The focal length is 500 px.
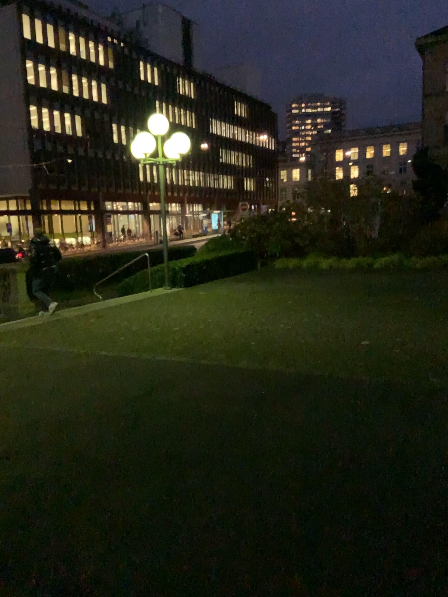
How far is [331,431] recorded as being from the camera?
3688 millimetres

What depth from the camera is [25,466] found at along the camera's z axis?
134 inches

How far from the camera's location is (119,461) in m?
3.37

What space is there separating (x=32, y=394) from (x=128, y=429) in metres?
1.48

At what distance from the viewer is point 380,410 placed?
13.1 ft

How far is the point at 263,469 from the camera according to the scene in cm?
319

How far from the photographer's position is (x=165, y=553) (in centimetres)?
243

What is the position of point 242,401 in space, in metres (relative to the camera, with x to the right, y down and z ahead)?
(0.17, 0.97, 4.40)

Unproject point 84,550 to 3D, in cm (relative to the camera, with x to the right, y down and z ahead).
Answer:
(-69, 128, 247)

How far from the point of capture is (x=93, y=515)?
2.77m

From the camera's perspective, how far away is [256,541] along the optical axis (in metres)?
2.48

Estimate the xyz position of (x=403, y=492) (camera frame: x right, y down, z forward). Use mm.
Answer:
(1036, 1148, 2855)

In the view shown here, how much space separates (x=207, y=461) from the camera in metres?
3.31

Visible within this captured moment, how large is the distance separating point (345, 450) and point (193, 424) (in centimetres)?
120
